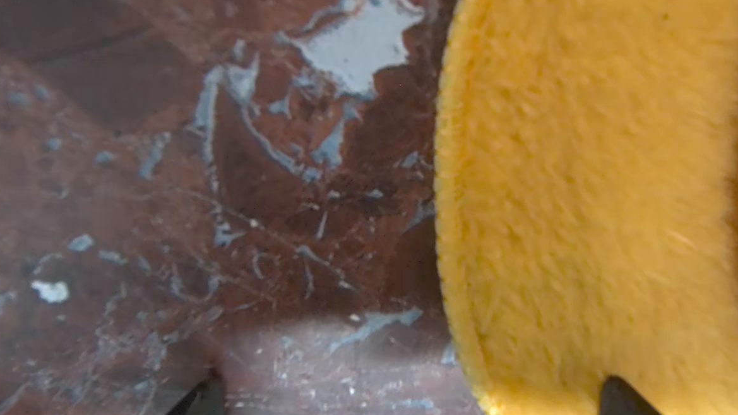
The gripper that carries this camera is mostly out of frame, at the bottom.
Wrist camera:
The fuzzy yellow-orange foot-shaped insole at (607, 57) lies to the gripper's right.
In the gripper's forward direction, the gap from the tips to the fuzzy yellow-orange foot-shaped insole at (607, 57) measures 13 mm.
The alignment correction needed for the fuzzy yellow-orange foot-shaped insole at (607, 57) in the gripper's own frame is 34 mm right and 69 mm up.
